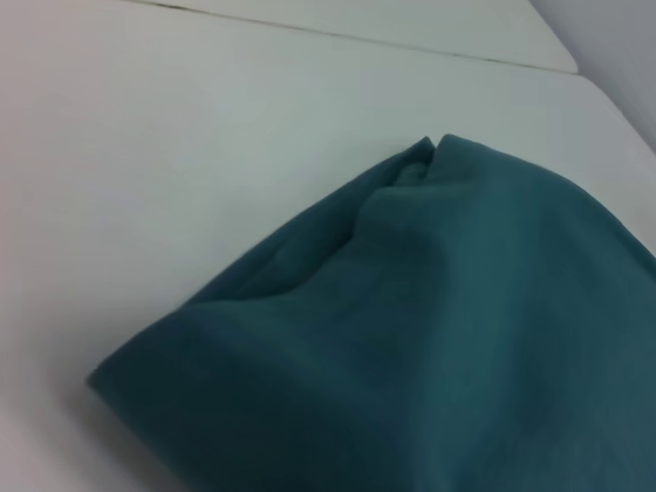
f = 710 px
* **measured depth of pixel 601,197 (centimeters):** 51.1
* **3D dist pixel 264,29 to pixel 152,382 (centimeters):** 23.4
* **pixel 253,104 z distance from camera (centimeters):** 32.8
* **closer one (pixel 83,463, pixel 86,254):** pixel 83,463
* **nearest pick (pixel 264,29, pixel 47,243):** pixel 47,243
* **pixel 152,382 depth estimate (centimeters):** 19.7
